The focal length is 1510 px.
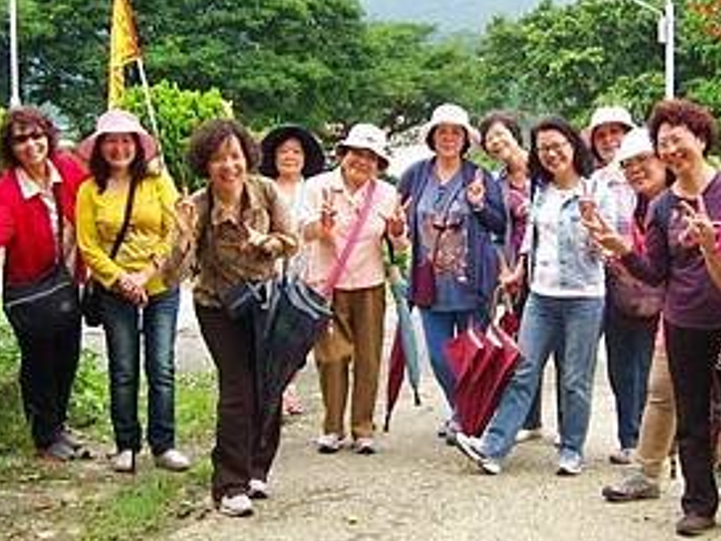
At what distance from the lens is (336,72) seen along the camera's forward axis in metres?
35.4

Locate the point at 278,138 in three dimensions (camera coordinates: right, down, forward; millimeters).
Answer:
(-358, -583, 6702)

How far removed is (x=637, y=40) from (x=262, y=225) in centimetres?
2060

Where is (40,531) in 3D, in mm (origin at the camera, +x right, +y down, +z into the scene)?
(-1117, 919, 5469)

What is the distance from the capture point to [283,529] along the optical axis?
5469mm

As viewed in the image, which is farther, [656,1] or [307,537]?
[656,1]

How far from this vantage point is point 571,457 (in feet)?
20.5

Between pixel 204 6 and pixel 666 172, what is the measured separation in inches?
1085

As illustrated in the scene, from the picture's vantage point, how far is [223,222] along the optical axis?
5.71 meters

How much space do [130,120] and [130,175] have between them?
0.23 metres

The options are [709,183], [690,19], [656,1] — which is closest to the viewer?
[709,183]

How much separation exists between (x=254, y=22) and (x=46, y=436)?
27.4 m

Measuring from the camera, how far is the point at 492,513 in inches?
222

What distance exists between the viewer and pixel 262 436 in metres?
5.90

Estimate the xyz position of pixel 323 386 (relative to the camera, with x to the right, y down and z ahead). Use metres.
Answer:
(-0.16, 0.52, 6.81)

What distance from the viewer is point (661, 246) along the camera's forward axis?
5.38m

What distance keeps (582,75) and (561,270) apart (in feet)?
67.4

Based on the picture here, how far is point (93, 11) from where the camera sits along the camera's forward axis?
31.0 metres

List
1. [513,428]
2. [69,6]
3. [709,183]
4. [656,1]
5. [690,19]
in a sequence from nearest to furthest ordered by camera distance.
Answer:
1. [709,183]
2. [513,428]
3. [690,19]
4. [656,1]
5. [69,6]

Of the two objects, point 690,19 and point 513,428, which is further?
point 690,19

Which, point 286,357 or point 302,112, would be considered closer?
point 286,357

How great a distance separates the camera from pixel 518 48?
31805 millimetres

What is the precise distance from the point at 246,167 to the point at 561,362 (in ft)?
5.12
